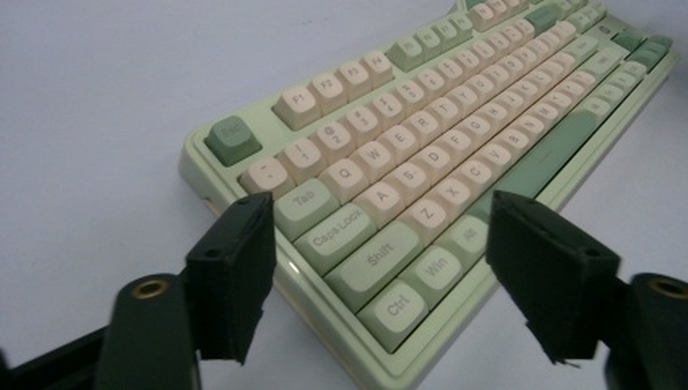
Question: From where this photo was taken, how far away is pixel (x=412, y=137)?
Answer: Along the camera's viewing axis, pixel (x=412, y=137) is 18.0 cm out.

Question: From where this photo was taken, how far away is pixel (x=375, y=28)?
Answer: Along the camera's viewing axis, pixel (x=375, y=28) is 29.6 cm out.

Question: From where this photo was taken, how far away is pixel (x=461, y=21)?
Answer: Along the camera's viewing axis, pixel (x=461, y=21) is 24.2 cm out.

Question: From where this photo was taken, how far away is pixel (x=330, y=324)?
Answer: Along the camera's viewing axis, pixel (x=330, y=324) is 12.9 cm out.

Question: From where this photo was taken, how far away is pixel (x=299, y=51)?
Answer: Along the camera's viewing axis, pixel (x=299, y=51) is 26.5 cm out.

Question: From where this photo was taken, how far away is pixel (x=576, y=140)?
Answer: Along the camera's viewing axis, pixel (x=576, y=140) is 19.9 cm out.

